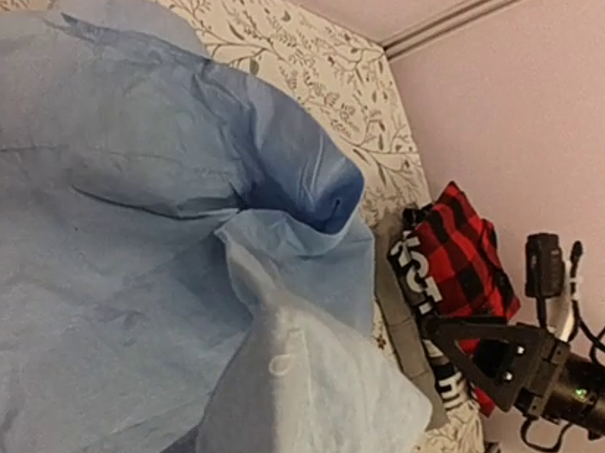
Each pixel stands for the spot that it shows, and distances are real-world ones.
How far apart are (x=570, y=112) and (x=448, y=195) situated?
0.890 ft

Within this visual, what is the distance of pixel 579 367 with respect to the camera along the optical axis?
0.355 metres

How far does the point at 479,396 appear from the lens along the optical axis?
563mm

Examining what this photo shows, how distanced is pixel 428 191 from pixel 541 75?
0.270 metres

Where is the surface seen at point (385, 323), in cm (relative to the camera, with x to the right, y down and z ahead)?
(9.8, 11.3, 57.8)

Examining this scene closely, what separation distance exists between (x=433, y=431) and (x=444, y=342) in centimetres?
32.3

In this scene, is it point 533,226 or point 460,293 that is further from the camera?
point 533,226

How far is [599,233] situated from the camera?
2.241 ft

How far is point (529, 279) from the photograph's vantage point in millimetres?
394

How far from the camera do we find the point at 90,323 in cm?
29.3

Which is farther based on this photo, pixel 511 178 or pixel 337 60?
pixel 511 178

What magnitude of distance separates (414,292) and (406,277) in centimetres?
2.0

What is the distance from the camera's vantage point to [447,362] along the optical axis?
0.577m

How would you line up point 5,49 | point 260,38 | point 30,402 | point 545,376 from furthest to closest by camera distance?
point 260,38 > point 545,376 > point 5,49 > point 30,402

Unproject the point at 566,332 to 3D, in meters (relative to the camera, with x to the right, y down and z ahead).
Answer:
(0.214, 0.082, 0.361)

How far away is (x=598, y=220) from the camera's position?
0.684m

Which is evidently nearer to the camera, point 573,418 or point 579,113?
point 573,418

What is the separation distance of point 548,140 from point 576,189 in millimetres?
89

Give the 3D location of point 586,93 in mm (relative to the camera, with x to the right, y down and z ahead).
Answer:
(445, -211, 682)

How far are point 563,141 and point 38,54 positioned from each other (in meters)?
0.720

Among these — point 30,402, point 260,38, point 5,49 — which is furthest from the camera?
point 260,38

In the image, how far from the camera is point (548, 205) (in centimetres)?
73.2

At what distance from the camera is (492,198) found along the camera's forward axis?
2.578 ft
